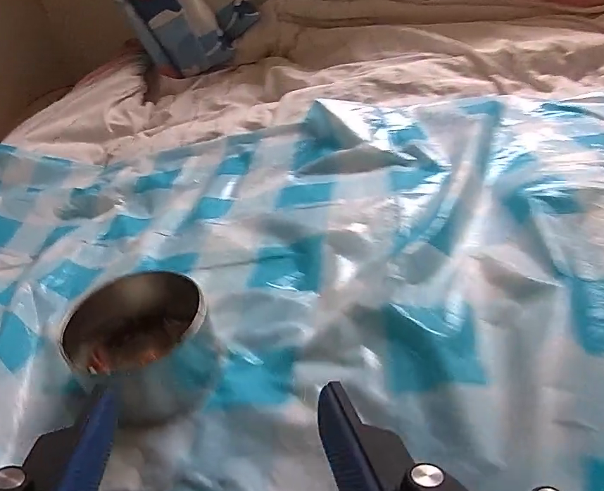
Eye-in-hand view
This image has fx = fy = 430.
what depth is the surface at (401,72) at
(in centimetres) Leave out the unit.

60.3

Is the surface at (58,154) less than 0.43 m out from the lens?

No.

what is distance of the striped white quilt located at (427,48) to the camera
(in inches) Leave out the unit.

27.1

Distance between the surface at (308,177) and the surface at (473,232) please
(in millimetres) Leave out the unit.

214

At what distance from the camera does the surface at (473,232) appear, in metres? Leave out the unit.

0.293

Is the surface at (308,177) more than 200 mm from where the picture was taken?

Yes.

